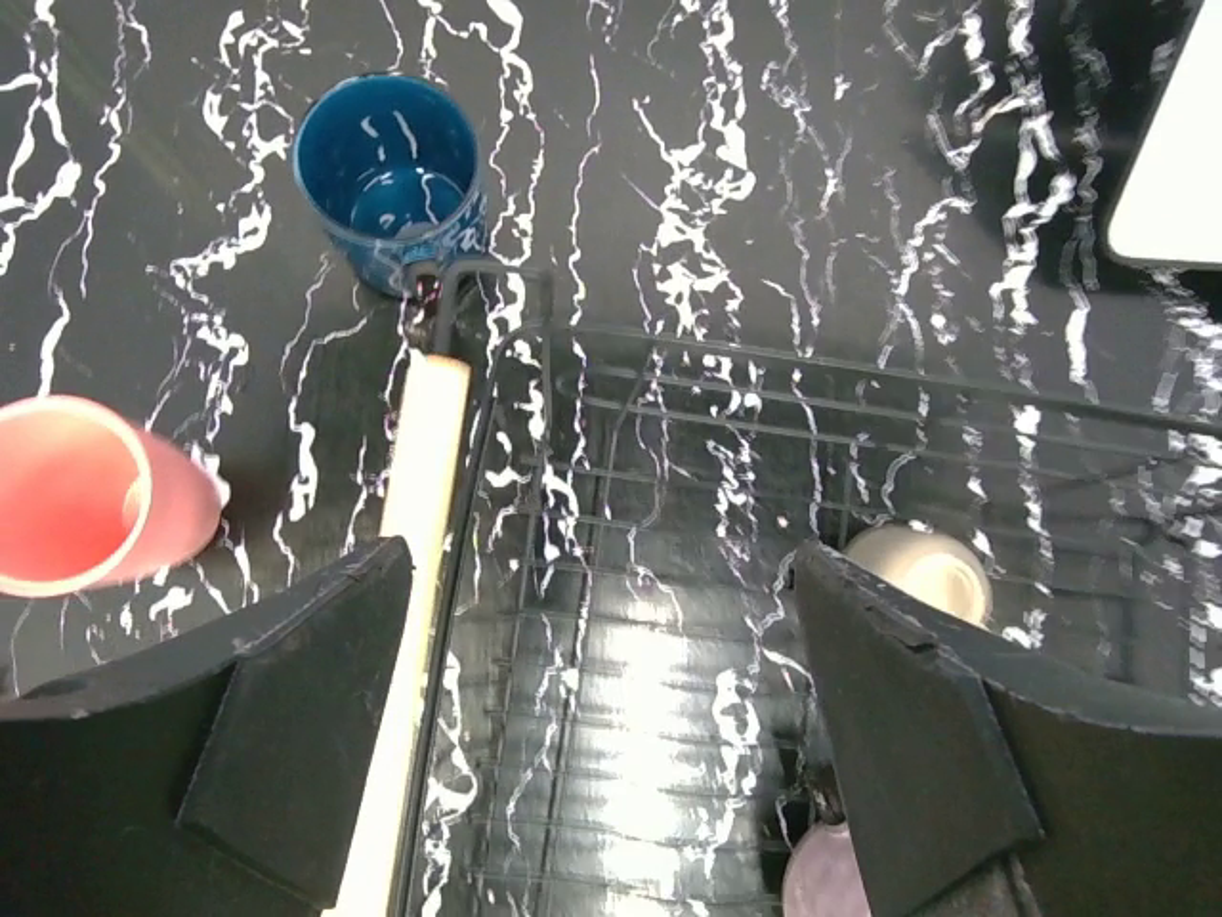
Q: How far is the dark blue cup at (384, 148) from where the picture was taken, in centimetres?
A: 39.9
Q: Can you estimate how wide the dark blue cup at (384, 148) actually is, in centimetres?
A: 9.2
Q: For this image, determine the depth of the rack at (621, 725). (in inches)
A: 16.1
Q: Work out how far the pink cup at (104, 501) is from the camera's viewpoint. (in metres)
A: 0.380
